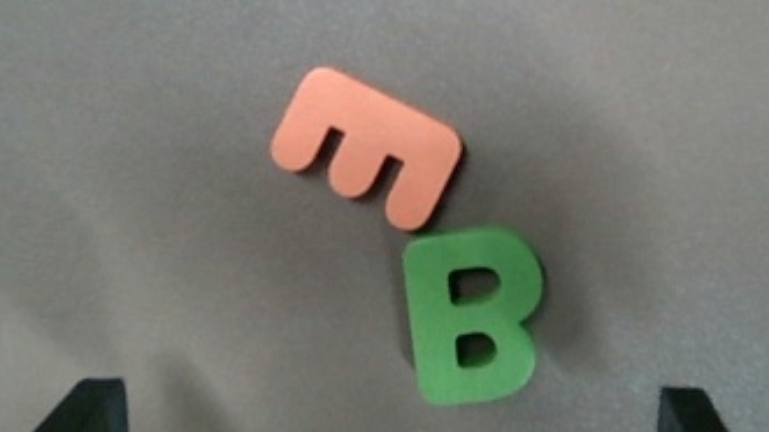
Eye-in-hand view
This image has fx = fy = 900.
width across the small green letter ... 2.3 centimetres
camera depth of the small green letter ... 16.5 centimetres
